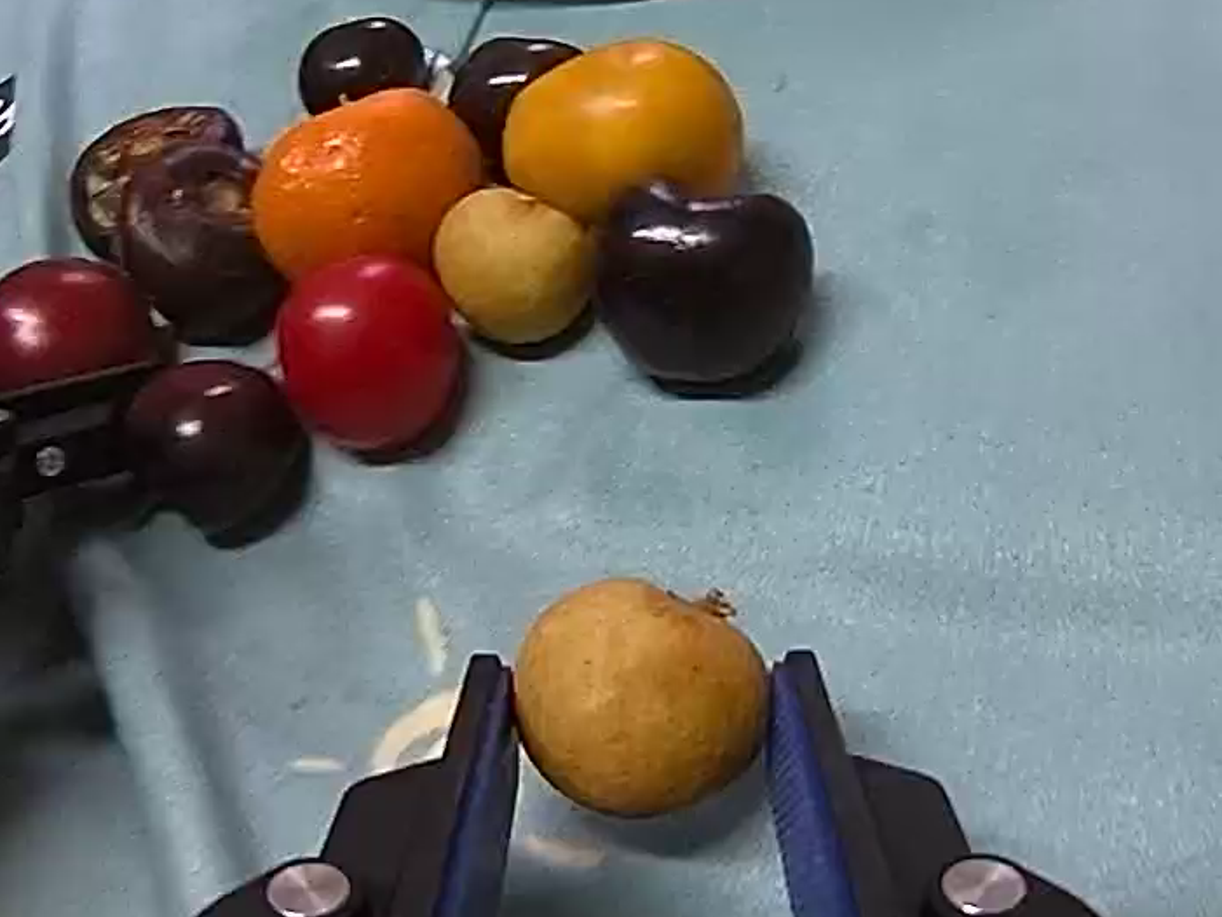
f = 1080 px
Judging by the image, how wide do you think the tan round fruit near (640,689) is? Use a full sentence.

From the image, the width of the tan round fruit near (640,689) is estimated at 2.7 centimeters.

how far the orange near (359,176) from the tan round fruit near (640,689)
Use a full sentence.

The tan round fruit near (640,689) lies at a distance from the orange near (359,176) of about 11.4 centimeters.

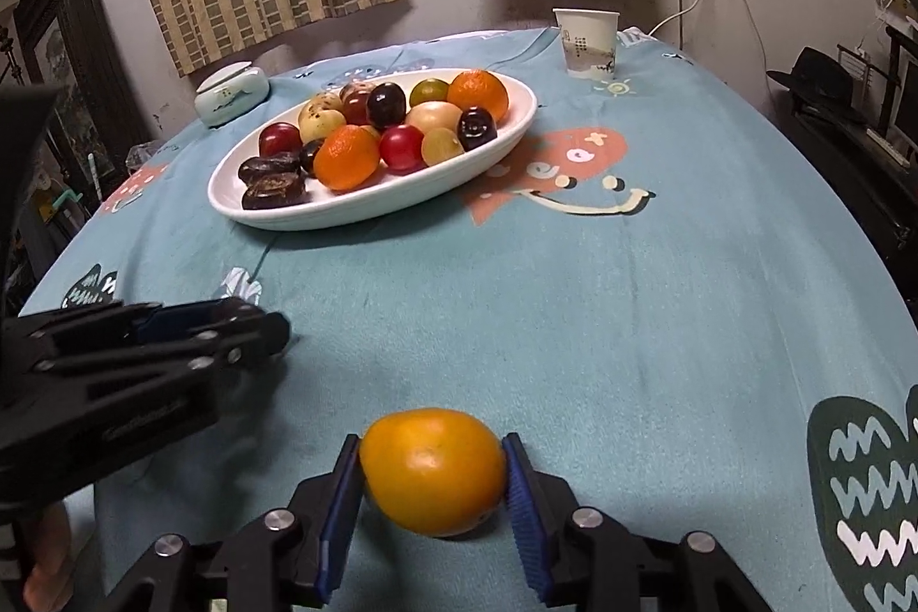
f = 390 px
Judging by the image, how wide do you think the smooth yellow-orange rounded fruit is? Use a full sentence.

From the image, the width of the smooth yellow-orange rounded fruit is estimated at 3.8 centimeters.

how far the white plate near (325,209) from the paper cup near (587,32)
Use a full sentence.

The paper cup near (587,32) lies at a distance from the white plate near (325,209) of about 34.0 centimeters.

